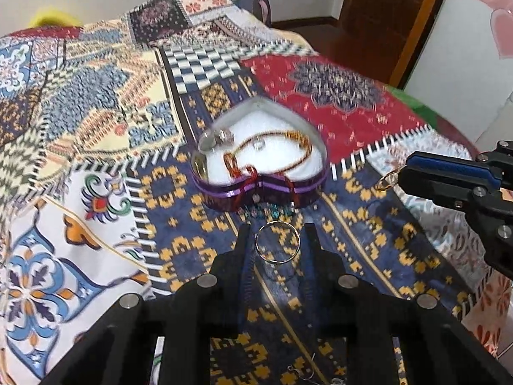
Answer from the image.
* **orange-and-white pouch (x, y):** Not in frame.
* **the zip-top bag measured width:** Not found.
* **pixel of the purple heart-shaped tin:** (x=262, y=191)
